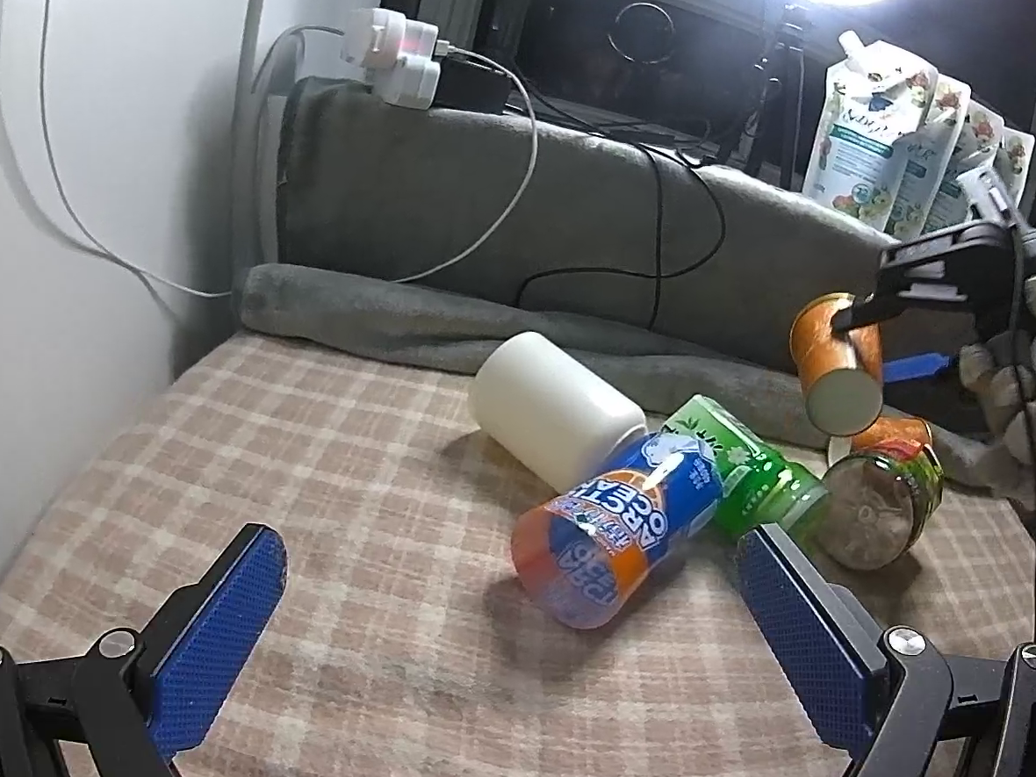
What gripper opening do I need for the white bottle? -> 6.7 centimetres.
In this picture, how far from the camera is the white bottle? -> 31.2 centimetres.
